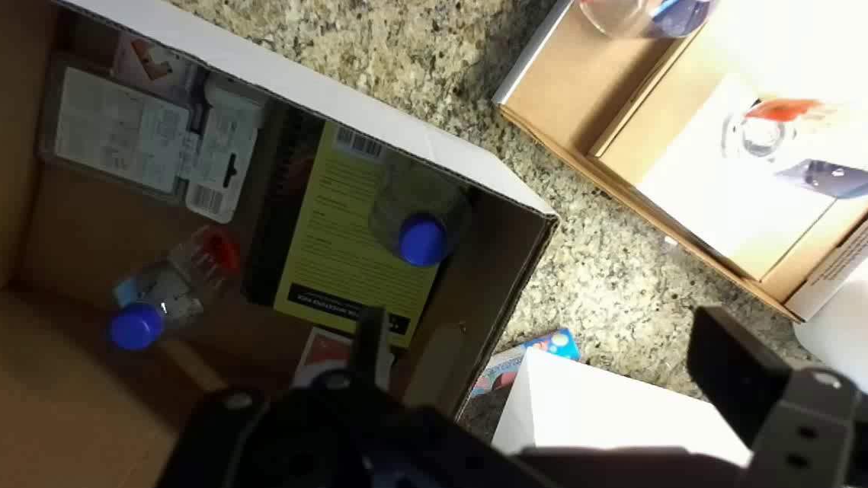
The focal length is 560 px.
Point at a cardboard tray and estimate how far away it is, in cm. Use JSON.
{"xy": [619, 179], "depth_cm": 53.9}
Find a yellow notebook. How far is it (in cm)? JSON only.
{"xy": [328, 244], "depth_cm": 52.4}
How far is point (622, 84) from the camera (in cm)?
52.1
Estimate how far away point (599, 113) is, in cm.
52.9
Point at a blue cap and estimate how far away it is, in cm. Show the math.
Position in the image: (424, 240)
Endpoints: (422, 212), (422, 266)
Apparent size = 266 - 212 = 54 px
True size ≈ 3.3 cm
Distance from the camera = focal length · true size / apparent size = 560 · 3.3 / 54 = 34.2 cm
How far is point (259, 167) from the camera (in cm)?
52.2
